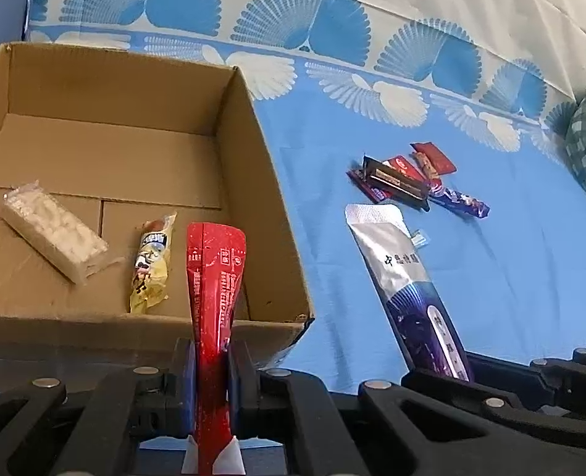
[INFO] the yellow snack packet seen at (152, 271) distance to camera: 0.373 meters
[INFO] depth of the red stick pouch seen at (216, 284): 0.159 meters
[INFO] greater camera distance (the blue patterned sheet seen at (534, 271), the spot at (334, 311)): the blue patterned sheet seen at (534, 271)
